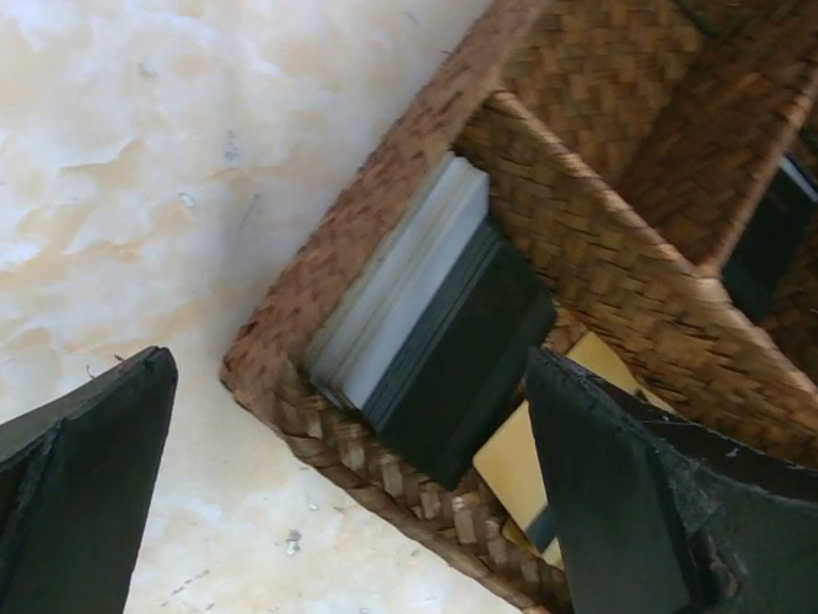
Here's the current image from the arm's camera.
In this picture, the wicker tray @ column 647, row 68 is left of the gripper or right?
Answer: right
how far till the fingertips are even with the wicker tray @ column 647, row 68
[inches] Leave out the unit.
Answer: 7.0
